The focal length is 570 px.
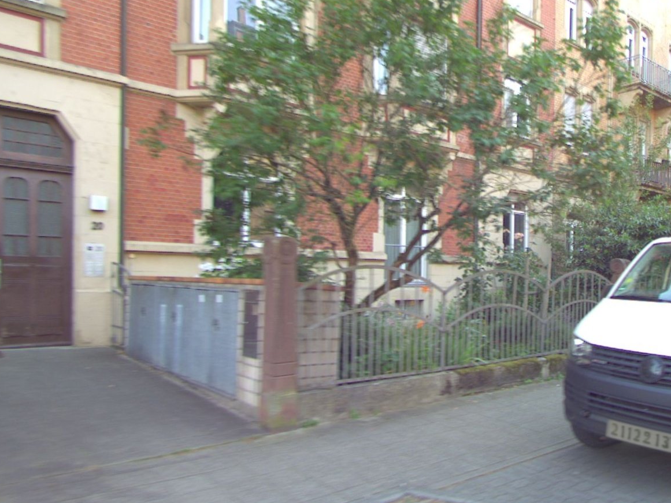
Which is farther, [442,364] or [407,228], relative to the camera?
[407,228]

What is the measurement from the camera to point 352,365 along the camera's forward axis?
6632 millimetres

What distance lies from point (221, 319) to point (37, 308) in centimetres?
496

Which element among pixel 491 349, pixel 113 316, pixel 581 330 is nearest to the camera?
pixel 581 330

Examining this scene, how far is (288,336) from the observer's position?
17.7ft

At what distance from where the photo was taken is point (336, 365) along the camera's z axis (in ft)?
21.8

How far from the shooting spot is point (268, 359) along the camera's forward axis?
214 inches

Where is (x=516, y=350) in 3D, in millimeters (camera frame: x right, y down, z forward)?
(2564, 1357, 7818)

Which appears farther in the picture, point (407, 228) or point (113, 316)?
point (407, 228)

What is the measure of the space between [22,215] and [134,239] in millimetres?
1677

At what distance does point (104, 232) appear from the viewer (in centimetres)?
1039

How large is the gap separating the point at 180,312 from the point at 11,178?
4.34 metres

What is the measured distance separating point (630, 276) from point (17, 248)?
9160mm

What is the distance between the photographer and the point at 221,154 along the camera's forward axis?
618 centimetres

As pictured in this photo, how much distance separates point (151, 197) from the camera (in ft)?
35.9

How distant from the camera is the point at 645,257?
5.18m

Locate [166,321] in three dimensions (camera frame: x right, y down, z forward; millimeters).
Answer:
(-2212, 920, 7989)

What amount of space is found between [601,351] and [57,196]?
29.8 ft

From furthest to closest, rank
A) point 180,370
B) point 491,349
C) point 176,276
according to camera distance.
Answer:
point 176,276 → point 491,349 → point 180,370

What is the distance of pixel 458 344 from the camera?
6.95 metres

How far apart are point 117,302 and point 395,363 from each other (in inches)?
231

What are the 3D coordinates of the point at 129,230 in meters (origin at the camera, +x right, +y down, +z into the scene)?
(-3.58, -0.35, 10.74)
